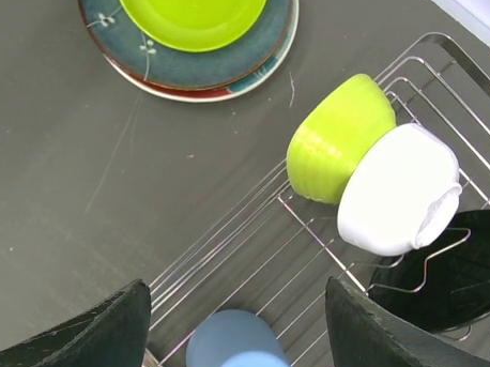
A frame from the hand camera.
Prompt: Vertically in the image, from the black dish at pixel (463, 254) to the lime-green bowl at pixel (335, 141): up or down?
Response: Up

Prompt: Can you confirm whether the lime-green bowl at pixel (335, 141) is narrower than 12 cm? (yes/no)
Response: Yes

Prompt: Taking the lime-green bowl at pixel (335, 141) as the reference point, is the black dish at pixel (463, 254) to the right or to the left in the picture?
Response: Right

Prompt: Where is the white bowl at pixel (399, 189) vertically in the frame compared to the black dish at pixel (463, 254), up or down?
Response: Up

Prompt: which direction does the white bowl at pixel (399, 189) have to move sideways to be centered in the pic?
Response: Left

